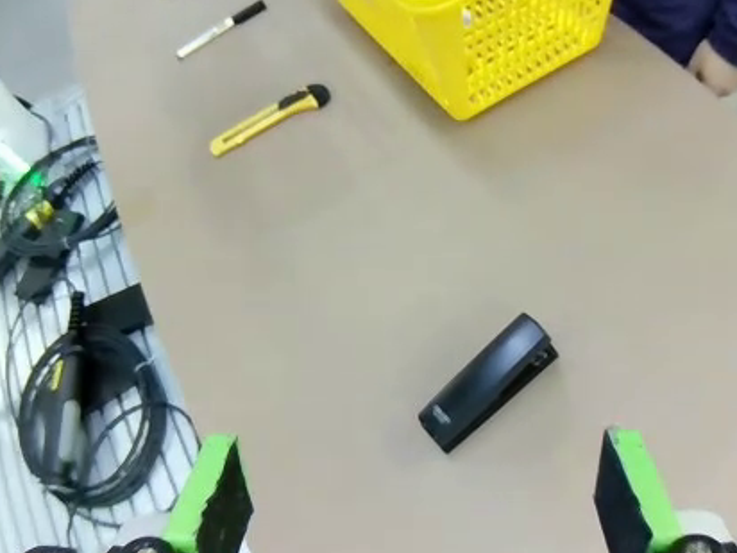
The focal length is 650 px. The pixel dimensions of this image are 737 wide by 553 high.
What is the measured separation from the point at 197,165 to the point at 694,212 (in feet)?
1.696

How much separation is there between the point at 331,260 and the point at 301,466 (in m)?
0.191

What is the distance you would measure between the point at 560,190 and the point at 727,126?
0.623 ft

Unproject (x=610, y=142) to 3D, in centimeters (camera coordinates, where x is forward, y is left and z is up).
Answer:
(58.4, -23.2, 12.8)

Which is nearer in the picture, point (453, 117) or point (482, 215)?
point (482, 215)

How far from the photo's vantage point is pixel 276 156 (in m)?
0.678

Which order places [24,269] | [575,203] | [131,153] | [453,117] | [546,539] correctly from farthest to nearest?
1. [24,269]
2. [131,153]
3. [453,117]
4. [575,203]
5. [546,539]

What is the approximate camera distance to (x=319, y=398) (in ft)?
1.758

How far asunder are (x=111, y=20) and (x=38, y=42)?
86.55 inches

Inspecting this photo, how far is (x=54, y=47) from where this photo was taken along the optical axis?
2582 mm

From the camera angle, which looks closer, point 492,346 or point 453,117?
point 492,346

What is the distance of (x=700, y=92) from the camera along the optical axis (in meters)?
0.586

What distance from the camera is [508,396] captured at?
484 mm

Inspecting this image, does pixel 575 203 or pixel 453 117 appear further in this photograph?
pixel 453 117

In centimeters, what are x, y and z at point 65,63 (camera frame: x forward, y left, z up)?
(248.4, 131.9, 89.3)

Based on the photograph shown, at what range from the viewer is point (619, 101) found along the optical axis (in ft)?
1.983

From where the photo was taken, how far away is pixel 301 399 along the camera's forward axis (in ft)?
1.766

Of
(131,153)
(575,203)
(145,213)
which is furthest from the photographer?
(131,153)

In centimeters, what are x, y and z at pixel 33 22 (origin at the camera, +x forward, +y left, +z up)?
(277.4, 169.9, 123.6)

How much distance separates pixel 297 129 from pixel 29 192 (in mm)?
540

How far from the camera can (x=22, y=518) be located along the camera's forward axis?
2.308 feet

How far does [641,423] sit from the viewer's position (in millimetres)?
459
